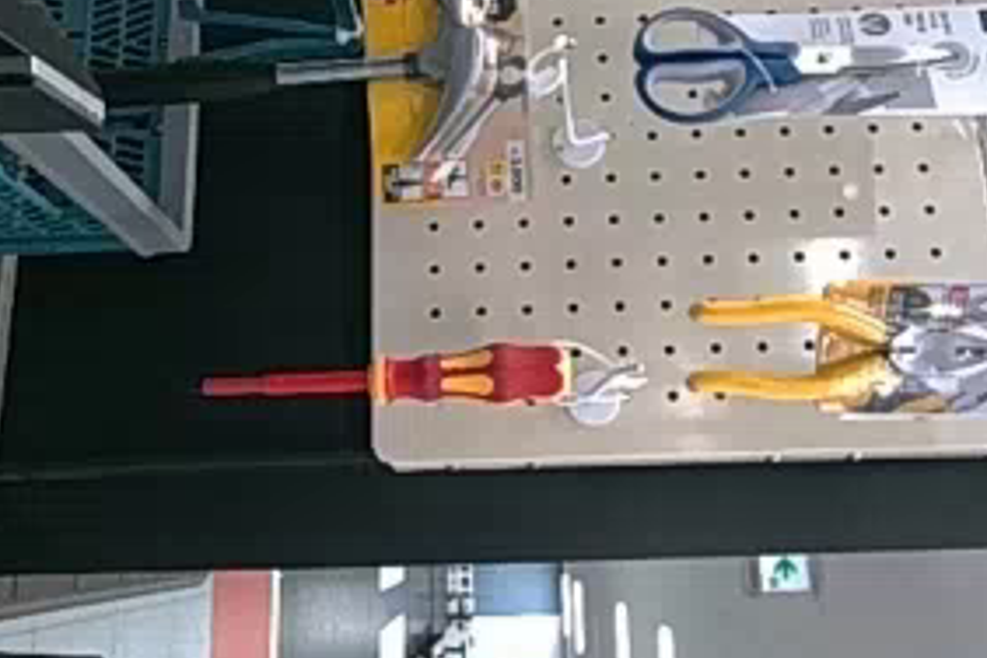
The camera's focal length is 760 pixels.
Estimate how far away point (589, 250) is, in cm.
48.6
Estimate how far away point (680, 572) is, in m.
2.88
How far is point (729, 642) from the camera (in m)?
2.73
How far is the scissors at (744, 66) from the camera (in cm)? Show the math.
Physical size ≈ 15.8 cm
Edges: (638, 66), (929, 66)
Apparent size = 929 - 638 = 291 px
Distance = focal length × physical size / apparent size = 760 × 15.8 / 291 = 41.3 cm
